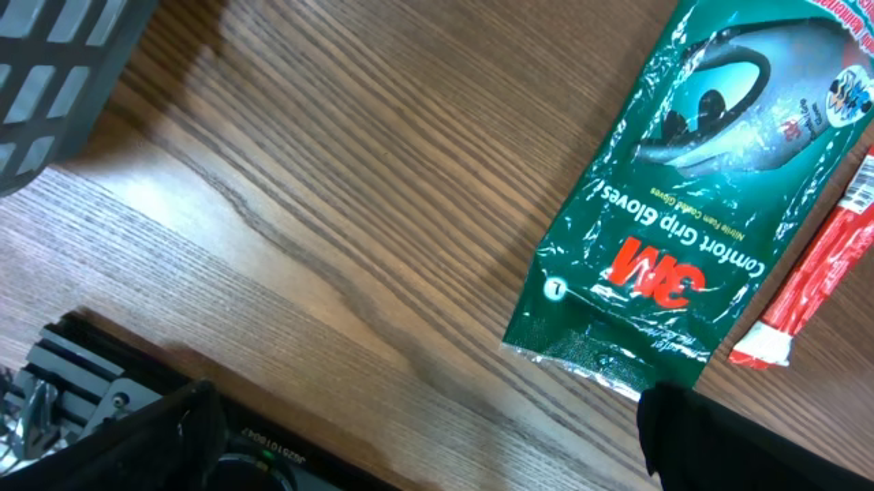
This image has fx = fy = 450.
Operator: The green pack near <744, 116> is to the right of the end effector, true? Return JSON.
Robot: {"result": true}
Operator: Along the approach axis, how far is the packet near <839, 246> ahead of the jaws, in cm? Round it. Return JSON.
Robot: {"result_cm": 17}
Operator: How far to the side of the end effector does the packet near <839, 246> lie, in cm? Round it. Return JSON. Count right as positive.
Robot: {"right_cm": 25}
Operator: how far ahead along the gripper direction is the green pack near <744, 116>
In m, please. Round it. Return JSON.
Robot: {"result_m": 0.17}
